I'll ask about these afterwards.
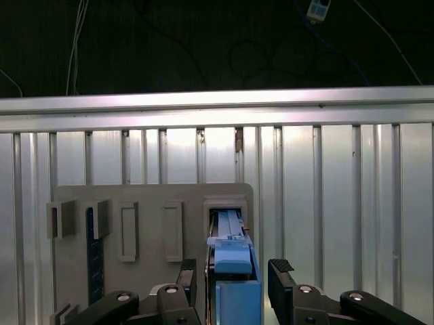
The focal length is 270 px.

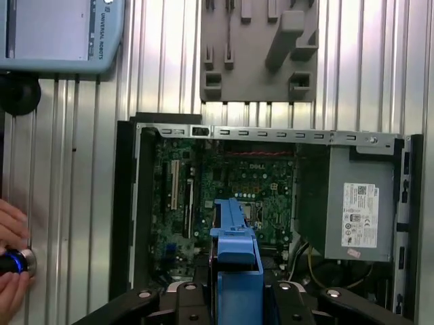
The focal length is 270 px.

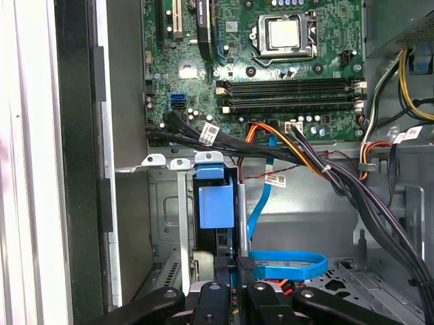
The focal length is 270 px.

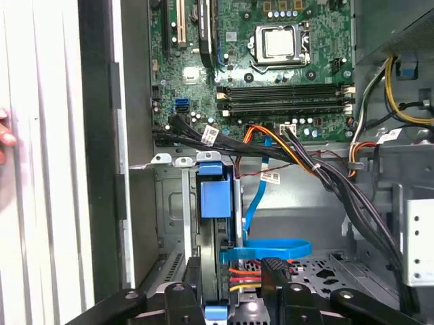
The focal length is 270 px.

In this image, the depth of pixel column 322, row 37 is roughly 12.8 inches.
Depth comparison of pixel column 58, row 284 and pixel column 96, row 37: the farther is pixel column 58, row 284.
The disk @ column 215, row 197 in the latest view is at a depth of 7.7 inches.
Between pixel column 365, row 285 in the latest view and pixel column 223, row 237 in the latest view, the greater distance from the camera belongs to pixel column 365, row 285 in the latest view.
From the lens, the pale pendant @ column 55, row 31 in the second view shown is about 18.5 inches away.
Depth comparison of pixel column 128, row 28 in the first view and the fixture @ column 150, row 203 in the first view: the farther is pixel column 128, row 28 in the first view.
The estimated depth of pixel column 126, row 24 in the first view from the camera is 43.2 inches.
